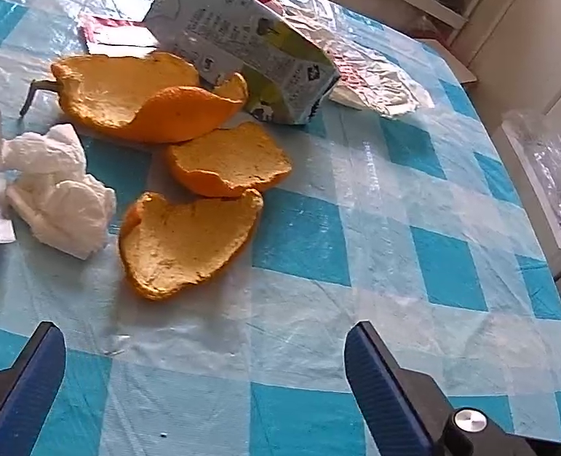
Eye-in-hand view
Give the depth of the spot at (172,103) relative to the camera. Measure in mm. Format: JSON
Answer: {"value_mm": 203}
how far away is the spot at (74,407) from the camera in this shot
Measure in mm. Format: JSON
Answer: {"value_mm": 138}
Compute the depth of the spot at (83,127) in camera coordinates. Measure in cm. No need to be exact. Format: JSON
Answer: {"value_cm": 21}
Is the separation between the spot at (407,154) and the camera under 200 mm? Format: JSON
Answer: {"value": false}
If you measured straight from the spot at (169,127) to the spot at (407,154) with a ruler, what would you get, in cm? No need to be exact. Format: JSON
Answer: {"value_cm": 20}
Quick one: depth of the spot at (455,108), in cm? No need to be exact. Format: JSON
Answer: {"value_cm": 43}
